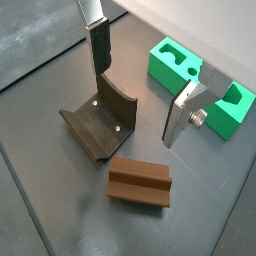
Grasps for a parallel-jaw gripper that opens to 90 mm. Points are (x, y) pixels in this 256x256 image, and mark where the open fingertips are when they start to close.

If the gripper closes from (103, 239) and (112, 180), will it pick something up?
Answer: No

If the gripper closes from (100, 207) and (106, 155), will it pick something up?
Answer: No

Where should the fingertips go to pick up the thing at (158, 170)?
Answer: [[136, 214], [140, 158]]

